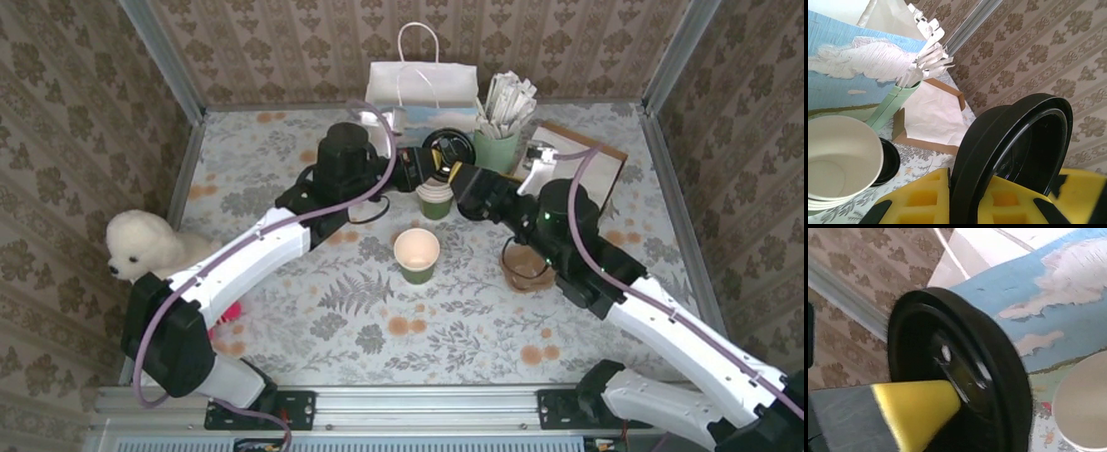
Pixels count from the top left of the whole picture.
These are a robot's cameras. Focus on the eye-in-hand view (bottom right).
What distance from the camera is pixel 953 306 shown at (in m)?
0.126

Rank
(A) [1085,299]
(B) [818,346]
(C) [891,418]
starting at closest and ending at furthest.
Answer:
(C) [891,418]
(A) [1085,299]
(B) [818,346]

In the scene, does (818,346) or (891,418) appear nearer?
(891,418)

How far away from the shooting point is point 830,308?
0.852 m

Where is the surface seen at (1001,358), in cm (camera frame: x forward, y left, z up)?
(11.8, -1.4, -0.6)

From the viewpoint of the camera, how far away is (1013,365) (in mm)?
120

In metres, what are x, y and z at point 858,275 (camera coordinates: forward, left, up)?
(0.820, 0.231, 0.150)

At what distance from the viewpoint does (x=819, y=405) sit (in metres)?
0.160

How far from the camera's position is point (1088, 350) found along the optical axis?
1.104 feet

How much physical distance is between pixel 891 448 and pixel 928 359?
4.5cm

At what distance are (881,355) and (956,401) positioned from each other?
78.2 cm

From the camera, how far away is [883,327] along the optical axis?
92.1 cm

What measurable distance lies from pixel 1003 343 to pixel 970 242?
318 mm

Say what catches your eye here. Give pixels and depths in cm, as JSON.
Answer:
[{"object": "lid", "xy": [965, 396], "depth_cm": 16.4}]

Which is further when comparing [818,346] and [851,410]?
[818,346]

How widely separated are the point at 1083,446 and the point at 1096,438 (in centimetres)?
1.2

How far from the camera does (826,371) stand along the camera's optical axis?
806 mm

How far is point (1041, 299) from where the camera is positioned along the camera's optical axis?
0.978 ft
